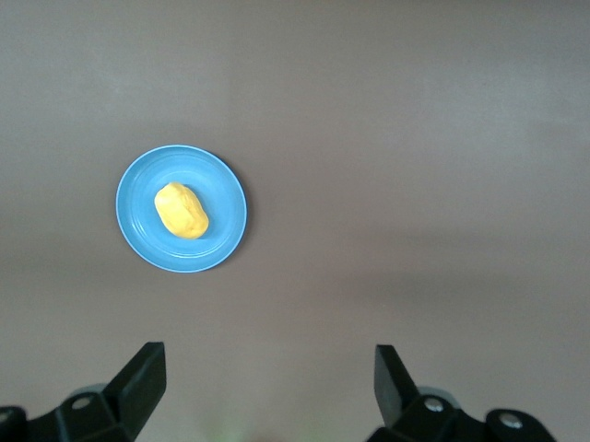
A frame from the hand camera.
> Please provide the camera-relative position of the yellow potato as an (x, y, z) triple in metres, using the convention x right, y down, z forward.
(-0.170, -0.021, 0.514)
